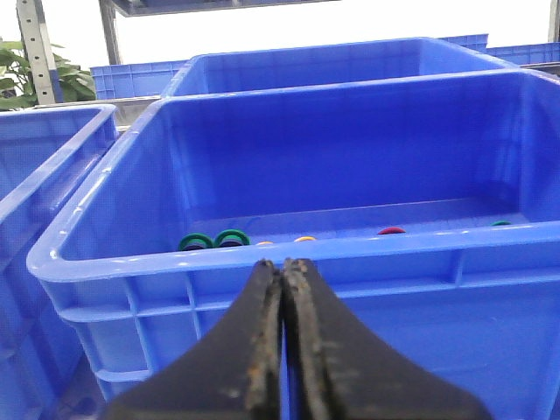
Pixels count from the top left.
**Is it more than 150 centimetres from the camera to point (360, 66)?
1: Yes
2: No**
2

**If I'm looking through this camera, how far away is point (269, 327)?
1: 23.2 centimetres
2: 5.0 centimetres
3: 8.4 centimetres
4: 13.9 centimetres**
3

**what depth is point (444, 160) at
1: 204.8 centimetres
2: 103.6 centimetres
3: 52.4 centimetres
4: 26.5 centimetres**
3

